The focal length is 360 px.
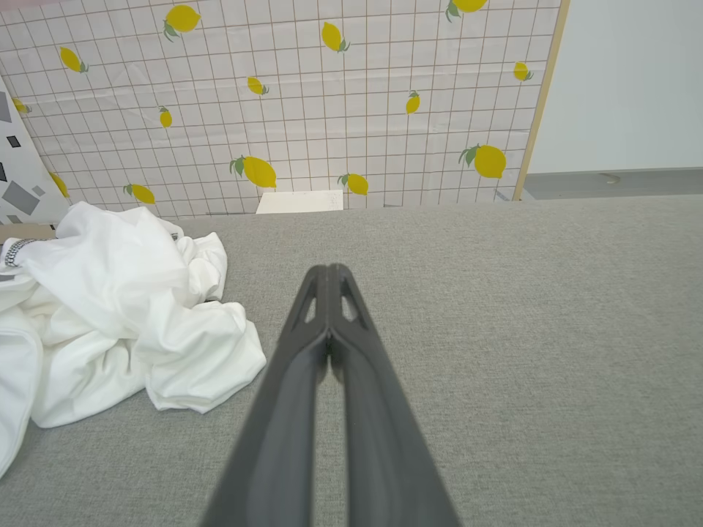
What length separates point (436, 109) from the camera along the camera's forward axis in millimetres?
827

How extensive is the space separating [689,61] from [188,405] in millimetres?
1387

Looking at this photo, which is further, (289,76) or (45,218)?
(45,218)

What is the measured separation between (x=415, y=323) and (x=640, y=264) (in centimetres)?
22.0

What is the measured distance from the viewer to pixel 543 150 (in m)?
1.095

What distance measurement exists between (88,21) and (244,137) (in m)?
0.396

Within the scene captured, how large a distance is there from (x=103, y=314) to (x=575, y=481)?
30.0 centimetres

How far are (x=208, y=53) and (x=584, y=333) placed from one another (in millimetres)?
826

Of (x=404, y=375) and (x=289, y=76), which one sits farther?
(x=289, y=76)

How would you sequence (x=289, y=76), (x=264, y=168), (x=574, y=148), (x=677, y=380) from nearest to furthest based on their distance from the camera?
1. (x=677, y=380)
2. (x=289, y=76)
3. (x=264, y=168)
4. (x=574, y=148)

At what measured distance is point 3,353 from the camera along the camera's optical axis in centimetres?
19.7

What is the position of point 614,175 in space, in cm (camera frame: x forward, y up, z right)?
(116.0, 27.6, 81.5)

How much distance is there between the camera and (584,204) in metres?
0.448

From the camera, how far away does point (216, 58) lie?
72.6cm

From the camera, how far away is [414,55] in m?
0.755

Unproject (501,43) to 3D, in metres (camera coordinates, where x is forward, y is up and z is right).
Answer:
(0.752, 0.463, 0.315)

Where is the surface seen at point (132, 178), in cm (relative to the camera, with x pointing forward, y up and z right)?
(88.7, 22.8, -58.6)

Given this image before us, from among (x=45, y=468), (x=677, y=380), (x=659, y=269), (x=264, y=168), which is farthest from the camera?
(x=264, y=168)

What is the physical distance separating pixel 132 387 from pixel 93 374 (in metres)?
0.027

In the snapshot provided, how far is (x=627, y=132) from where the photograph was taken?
107.1cm

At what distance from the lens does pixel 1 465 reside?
0.191 metres

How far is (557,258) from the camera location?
13.64 inches
